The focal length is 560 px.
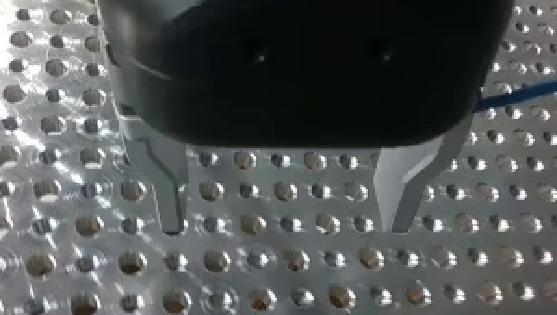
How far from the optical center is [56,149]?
0.658ft

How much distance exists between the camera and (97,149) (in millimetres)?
205

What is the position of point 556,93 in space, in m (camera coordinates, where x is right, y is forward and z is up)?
(0.133, 0.283, 0.030)

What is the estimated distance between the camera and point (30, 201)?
18.7cm

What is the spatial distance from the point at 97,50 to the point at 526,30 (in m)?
0.217

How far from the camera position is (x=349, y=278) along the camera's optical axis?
0.199m

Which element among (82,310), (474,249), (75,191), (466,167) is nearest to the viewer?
(82,310)

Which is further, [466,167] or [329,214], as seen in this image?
[466,167]

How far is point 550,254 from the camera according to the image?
0.741ft

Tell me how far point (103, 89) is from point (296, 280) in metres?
0.106

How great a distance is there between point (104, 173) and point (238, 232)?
2.07 inches

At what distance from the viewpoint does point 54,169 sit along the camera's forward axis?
0.196 m

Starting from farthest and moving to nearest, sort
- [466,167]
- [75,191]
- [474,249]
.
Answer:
[466,167] → [474,249] → [75,191]

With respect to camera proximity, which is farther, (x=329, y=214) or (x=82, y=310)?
(x=329, y=214)

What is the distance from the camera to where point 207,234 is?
195 millimetres

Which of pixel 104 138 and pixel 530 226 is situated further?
pixel 530 226

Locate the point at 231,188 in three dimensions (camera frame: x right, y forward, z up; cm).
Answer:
(-1.8, 20.8, -1.1)

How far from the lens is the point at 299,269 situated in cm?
19.7

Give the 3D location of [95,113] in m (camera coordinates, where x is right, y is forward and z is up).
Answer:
(-0.070, 0.213, 0.017)

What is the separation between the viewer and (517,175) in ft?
0.804

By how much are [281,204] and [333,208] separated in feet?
0.066

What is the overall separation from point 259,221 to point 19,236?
0.081 m
